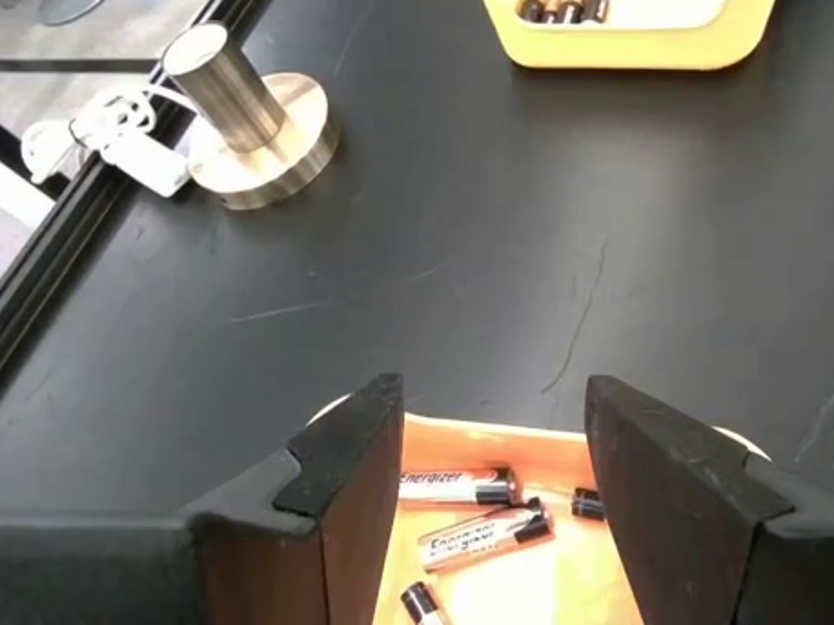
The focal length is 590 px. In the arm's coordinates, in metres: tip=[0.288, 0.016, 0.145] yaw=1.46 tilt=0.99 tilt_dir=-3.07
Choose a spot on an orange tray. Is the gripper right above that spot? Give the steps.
Orange tray: pixel (556, 582)
Going straight down, the gripper lands at: (574, 567)
Error right in the picture ≈ -0.008 m
Error up in the picture ≈ -0.005 m
Picture right, in the arm's axes = (cos(yaw), sin(yaw)) = (cos(1.46), sin(1.46)) = (0.111, 0.994)
Picture up, in the arm's axes = (-sin(yaw), cos(yaw)) = (-0.994, 0.111)
Move = error right * picture right + error up * picture up = -0.008 * (0.111, 0.994) + (-0.005) * (-0.994, 0.111) = (0.004, -0.009) m
New position = tip + move = (0.288, 0.016) + (0.004, -0.009) = (0.292, 0.007) m
Distance to move = sqrt(0.004^2 + (-0.009)^2) = 0.010 m
Lined up (within 0.02 m)? 0.010 < 0.02, so yes
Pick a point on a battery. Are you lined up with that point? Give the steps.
Battery: pixel (496, 532)
Going straight down, the gripper lands at: (574, 567)
Error right in the picture ≈ -0.027 m
Error up in the picture ≈ 0.012 m
Picture right, in the arm's axes = (cos(yaw), sin(yaw)) = (cos(1.46), sin(1.46)) = (0.111, 0.994)
Picture up, in the arm's axes = (-sin(yaw), cos(yaw)) = (-0.994, 0.111)
Move = error right * picture right + error up * picture up = -0.027 * (0.111, 0.994) + 0.012 * (-0.994, 0.111) = (-0.015, -0.026) m
New position = tip + move = (0.288, 0.016) + (-0.015, -0.026) = (0.273, -0.010) m
Distance to move = sqrt((-0.015)^2 + (-0.026)^2) = 0.030 m
Lined up (within 0.02 m)? 0.030 >= 0.02, so no
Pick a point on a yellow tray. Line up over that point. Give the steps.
Yellow tray: pixel (711, 20)
Going straight down, the gripper lands at: (574, 567)
Error right in the picture ≈ 0.113 m
Error up in the picture ≈ 0.265 m
Picture right, in the arm's axes = (cos(yaw), sin(yaw)) = (cos(1.46), sin(1.46)) = (0.111, 0.994)
Picture up, in the arm's axes = (-sin(yaw), cos(yaw)) = (-0.994, 0.111)
Move = error right * picture right + error up * picture up = 0.113 * (0.111, 0.994) + 0.265 * (-0.994, 0.111) = (-0.251, 0.142) m
New position = tip + move = (0.288, 0.016) + (-0.251, 0.142) = (0.037, 0.158) m
Distance to move = sqrt((-0.251)^2 + 0.142^2) = 0.288 m
Lined up before moving (within 0.02 m)? 0.288 >= 0.02, so no
